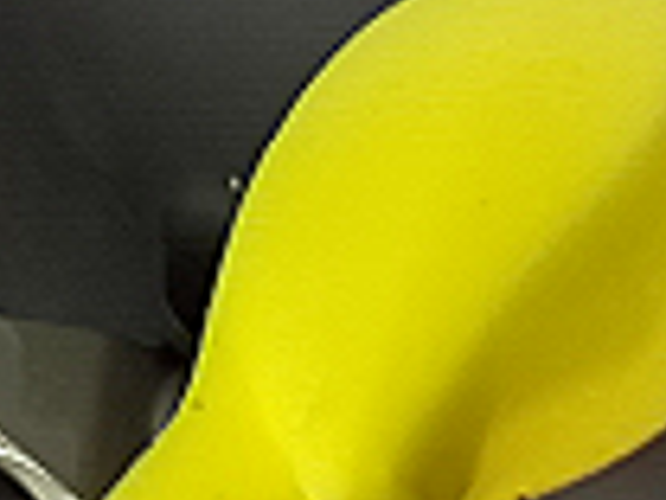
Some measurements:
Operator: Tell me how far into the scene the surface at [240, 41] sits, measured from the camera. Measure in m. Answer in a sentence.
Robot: The z-distance from the camera to the surface at [240, 41] is 0.23 m.
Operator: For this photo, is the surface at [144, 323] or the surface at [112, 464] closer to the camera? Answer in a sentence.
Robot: For the surface at [144, 323] versus the surface at [112, 464], closer to the camera is the surface at [112, 464].
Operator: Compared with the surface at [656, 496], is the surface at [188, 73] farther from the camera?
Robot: Yes.
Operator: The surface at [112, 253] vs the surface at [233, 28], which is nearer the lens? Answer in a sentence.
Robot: Checking the surface at [112, 253] against the surface at [233, 28], the one with less depth is the surface at [233, 28].
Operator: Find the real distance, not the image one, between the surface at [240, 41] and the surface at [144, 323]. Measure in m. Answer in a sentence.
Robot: The estimated distance from the surface at [144, 323] to the surface at [240, 41] is 0.15 m.
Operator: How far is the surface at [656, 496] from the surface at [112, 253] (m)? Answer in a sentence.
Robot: The estimated distance from the surface at [112, 253] to the surface at [656, 496] is 0.26 m.
